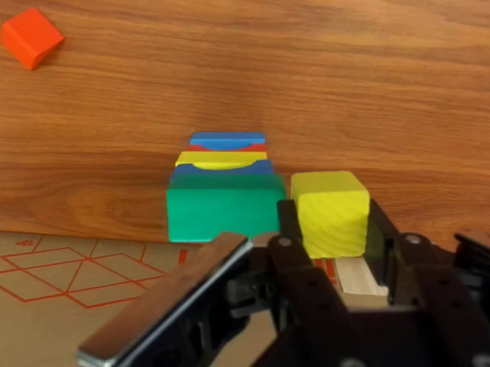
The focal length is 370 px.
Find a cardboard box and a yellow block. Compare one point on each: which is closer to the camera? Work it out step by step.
Cardboard box: pixel (37, 287), depth ≈ 32.0 cm
Yellow block: pixel (330, 194), depth ≈ 15.5 cm
Compare the depths: 15.5 < 32.0
Closer: yellow block
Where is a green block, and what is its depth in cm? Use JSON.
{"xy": [217, 204], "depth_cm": 18.9}
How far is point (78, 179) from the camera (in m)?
0.336
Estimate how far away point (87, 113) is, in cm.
31.5
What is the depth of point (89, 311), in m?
0.305
